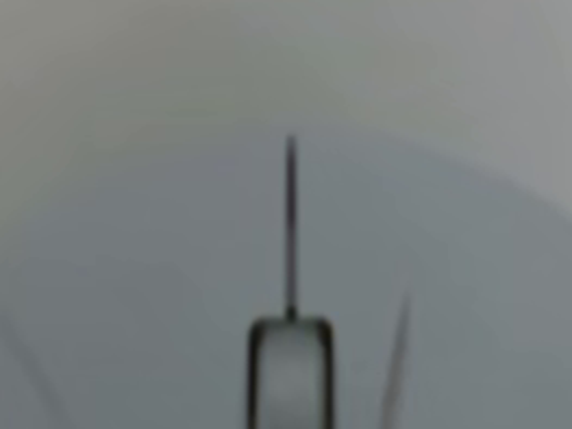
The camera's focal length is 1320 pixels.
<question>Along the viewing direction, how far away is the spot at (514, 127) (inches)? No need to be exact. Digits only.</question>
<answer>6</answer>
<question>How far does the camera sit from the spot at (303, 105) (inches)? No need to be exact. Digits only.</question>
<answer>6</answer>
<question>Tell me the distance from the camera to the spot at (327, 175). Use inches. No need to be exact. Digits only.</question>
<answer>4</answer>
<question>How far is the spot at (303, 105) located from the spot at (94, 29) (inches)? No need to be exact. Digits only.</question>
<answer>1</answer>
